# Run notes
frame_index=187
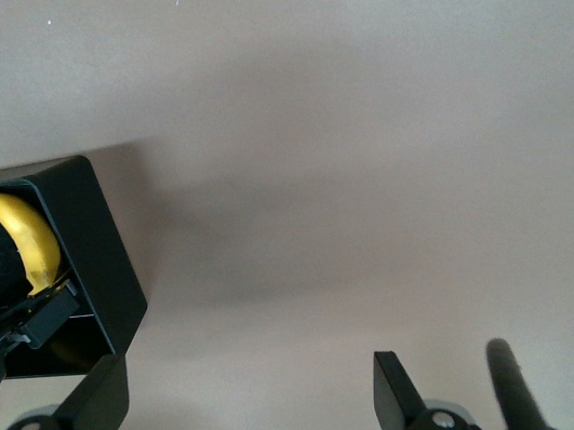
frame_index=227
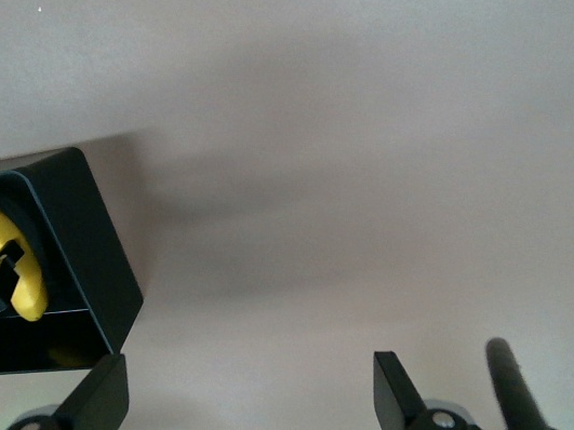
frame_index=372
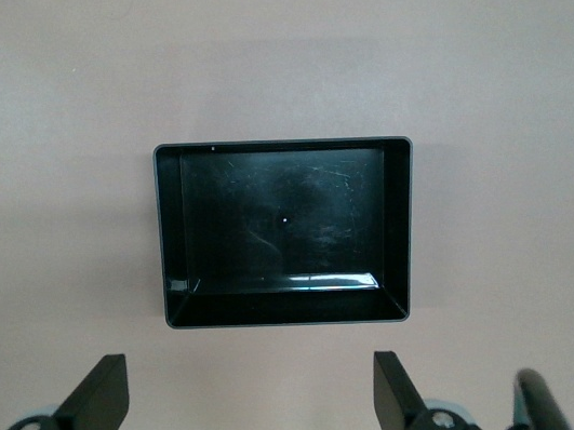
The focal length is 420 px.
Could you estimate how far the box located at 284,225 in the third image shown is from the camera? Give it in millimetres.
629
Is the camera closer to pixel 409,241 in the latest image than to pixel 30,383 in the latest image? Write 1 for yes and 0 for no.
1
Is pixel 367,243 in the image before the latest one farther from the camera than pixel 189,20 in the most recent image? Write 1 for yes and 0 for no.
0
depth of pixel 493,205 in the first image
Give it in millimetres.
436
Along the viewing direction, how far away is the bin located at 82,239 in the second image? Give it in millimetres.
430
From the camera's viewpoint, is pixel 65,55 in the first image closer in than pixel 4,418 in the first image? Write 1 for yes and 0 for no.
1
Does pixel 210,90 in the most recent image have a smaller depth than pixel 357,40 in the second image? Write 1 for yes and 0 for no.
0
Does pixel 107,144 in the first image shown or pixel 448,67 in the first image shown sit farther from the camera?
pixel 107,144 in the first image shown
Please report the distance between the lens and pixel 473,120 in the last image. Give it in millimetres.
607
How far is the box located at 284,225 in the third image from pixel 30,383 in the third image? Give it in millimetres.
482
